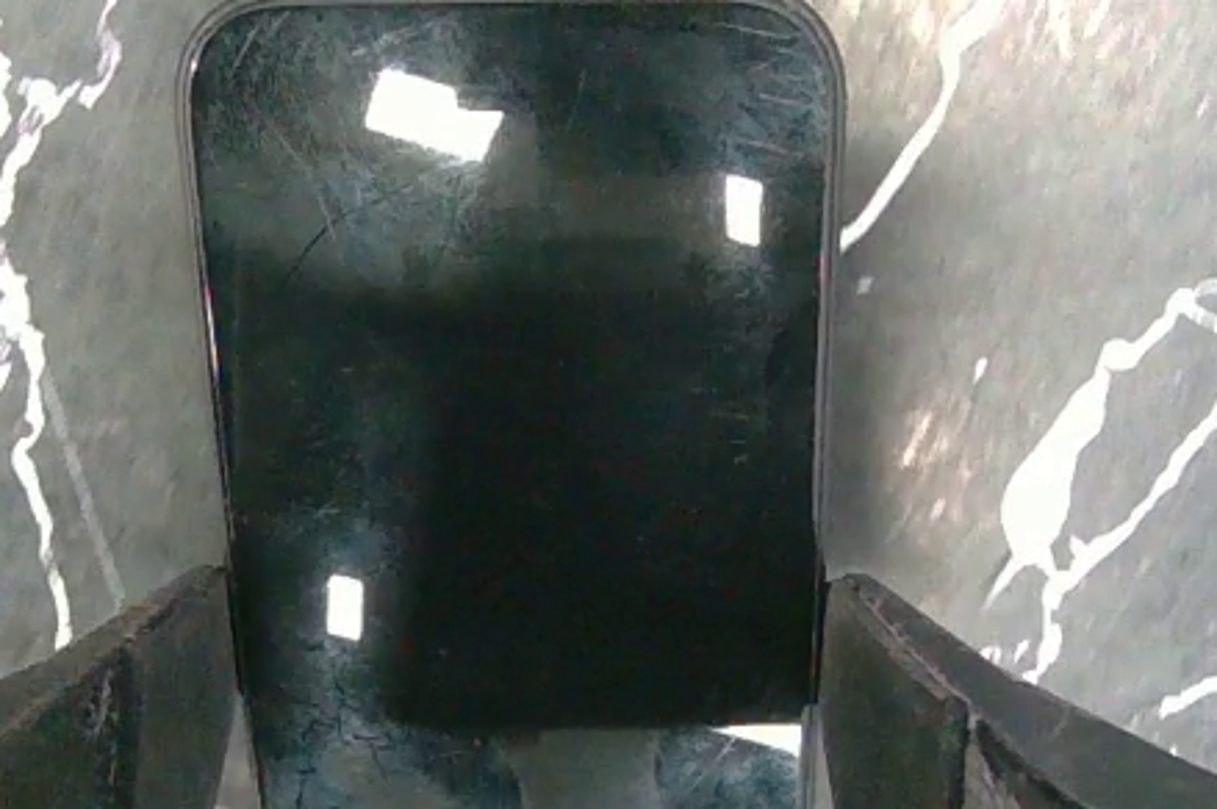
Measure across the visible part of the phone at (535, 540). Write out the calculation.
Physical size ≈ 6.9 cm
Edge pixels: (231, 540), (816, 540)
Size in the image = 816 − 231 = 585 px
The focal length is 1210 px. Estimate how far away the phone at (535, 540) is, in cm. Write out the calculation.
Depth = focal length × physical size ÷ size in the image = 1210 × 6.9 ÷ 585 = 14.3 cm
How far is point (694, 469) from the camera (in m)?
0.14
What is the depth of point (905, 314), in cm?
14.9
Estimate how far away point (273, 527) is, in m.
0.14
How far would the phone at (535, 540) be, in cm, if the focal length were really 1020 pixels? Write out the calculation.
Depth = focal length × physical size ÷ size in the image = 1020 × 6.9 ÷ 585 = 12.0 cm
